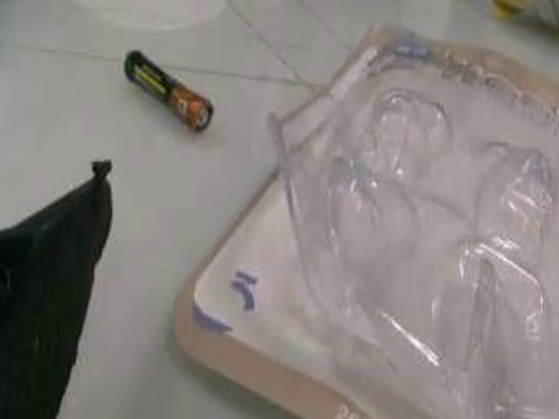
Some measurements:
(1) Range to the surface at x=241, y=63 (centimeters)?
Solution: 22.2 centimeters
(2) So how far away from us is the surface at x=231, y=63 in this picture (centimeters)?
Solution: 22.1 centimeters
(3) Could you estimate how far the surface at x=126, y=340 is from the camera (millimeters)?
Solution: 124 millimeters
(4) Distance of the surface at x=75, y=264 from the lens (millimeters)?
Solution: 100 millimeters
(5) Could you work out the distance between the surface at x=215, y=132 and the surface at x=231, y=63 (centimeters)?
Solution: 4.4 centimeters
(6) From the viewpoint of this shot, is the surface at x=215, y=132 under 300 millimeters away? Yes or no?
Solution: yes
